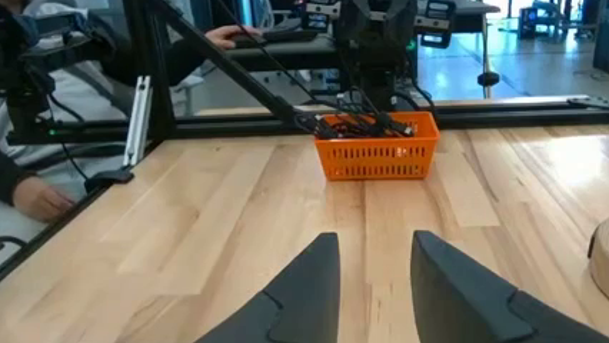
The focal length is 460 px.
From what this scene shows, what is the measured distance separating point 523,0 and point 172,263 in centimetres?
489.6

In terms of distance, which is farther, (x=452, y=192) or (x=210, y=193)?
(x=210, y=193)

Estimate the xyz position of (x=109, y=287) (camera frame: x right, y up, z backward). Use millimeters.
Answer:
(-168, -101, -412)

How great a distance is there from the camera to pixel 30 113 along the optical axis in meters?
0.82

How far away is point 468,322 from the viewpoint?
0.07 meters

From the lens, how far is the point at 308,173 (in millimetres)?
607

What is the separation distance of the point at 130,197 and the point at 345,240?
0.29m

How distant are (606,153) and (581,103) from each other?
0.19 m

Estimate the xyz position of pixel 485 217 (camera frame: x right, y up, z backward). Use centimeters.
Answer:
(18.6, -4.8, -46.4)

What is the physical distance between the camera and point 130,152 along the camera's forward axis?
2.292 ft

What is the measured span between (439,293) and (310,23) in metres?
0.54

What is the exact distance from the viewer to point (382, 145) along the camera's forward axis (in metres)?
0.54

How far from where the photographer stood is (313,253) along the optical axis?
90 mm

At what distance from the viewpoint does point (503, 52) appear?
4.57 m

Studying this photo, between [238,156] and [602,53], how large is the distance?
493.0 centimetres

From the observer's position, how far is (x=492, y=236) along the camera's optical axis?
0.43 m

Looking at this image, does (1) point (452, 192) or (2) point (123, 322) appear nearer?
(2) point (123, 322)

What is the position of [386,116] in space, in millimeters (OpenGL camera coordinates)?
(107, 71, -590)

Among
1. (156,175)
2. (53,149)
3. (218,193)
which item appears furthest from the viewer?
(53,149)

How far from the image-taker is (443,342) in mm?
81

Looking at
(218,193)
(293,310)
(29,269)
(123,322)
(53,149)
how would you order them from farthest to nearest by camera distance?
(53,149), (218,193), (29,269), (123,322), (293,310)

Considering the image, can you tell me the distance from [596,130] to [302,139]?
453 millimetres

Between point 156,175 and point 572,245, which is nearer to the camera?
point 572,245
